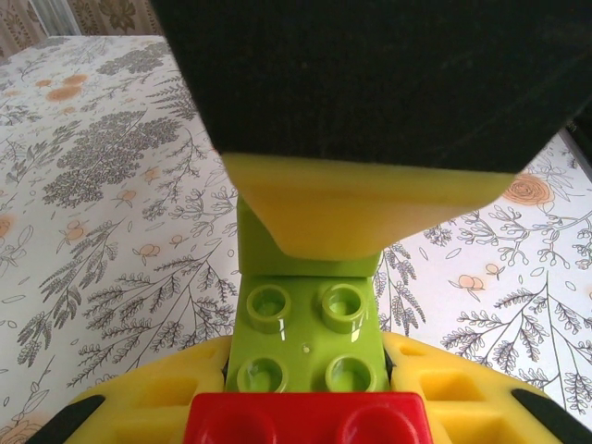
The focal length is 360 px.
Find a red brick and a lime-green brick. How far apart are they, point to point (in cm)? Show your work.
Red brick: pixel (310, 421), depth ≈ 4.9 cm
Lime-green brick: pixel (310, 343), depth ≈ 7.4 cm
Gap in the image plane ≈ 0.3 cm
Depth gap = 7.4 − 4.9 = 2.5 cm
Straight-line distance = √(gap in the image plane² + depth gap²) = √(0.3² + 2.5²) = 2.5 cm
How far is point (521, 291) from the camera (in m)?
0.203
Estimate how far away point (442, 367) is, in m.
0.071
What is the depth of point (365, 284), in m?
0.085
